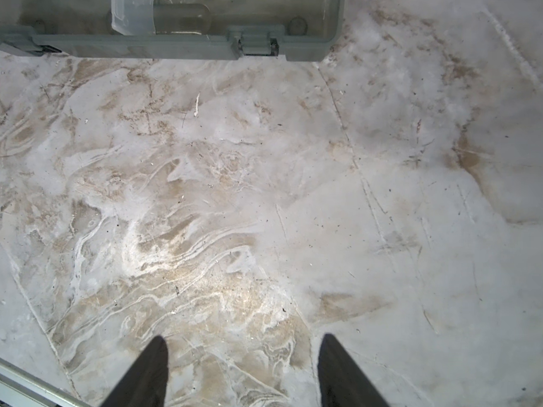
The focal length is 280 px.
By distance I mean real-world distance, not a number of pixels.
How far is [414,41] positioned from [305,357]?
0.830 feet

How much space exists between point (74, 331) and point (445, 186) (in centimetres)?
36.3

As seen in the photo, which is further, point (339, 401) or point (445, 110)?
point (445, 110)

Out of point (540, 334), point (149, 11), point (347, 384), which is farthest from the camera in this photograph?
point (540, 334)

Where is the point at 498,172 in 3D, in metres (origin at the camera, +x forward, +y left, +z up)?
(0.221, -0.164, 0.022)

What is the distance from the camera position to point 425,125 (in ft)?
0.73

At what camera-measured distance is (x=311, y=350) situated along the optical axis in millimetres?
251

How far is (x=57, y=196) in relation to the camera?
256 millimetres

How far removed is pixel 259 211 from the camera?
240mm

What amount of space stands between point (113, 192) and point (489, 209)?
312mm

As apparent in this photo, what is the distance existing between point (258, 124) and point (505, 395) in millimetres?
277

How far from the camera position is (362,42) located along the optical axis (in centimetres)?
21.8

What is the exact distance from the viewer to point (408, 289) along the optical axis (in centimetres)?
23.8

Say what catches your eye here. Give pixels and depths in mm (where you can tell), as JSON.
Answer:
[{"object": "desk", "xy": [239, 161], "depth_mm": 236}, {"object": "box", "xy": [153, 41]}]

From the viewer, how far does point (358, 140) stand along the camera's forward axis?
0.23m

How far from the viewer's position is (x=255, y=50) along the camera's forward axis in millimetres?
204

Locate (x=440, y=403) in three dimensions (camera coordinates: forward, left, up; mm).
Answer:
(246, -134, -150)

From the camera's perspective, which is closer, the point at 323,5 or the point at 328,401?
the point at 328,401
